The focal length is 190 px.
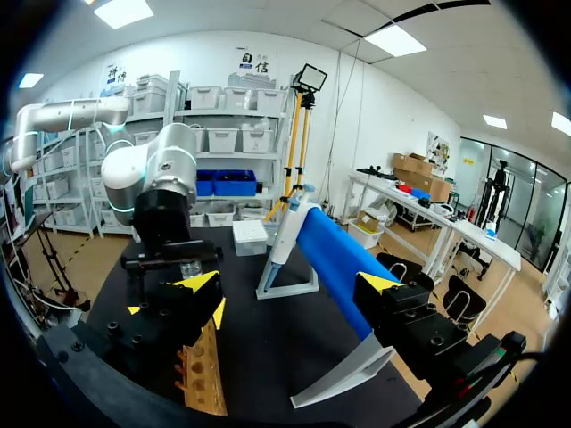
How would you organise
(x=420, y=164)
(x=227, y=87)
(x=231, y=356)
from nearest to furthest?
(x=231, y=356)
(x=227, y=87)
(x=420, y=164)

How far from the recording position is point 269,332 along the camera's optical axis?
337mm

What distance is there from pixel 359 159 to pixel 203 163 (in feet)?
7.355

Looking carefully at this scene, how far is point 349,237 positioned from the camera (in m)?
0.216

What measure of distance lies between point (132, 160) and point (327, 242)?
1.196 feet

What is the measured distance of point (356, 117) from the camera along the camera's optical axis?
246.1 cm

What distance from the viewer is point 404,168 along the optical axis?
2629 mm

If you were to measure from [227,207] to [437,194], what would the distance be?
318.9 centimetres

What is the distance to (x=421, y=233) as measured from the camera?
2651 mm

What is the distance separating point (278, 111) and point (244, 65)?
941 millimetres

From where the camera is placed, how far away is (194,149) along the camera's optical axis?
321mm

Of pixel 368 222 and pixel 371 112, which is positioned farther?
pixel 371 112

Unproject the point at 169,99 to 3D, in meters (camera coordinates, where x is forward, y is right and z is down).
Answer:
(1.289, -1.140, -1.033)

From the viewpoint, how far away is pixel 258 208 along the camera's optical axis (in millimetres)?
2277

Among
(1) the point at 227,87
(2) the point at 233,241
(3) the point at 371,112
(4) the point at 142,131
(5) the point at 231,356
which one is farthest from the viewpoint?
(3) the point at 371,112

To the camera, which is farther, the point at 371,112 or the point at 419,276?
the point at 371,112

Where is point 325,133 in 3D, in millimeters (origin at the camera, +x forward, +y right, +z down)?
(2407, 489, -1030)

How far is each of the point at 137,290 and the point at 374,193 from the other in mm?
3296

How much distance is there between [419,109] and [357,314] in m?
4.179

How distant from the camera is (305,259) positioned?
0.597 meters

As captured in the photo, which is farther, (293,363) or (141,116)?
(141,116)

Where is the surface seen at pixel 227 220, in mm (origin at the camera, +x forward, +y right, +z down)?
(1883, -639, 127)

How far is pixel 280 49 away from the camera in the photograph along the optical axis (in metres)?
1.798
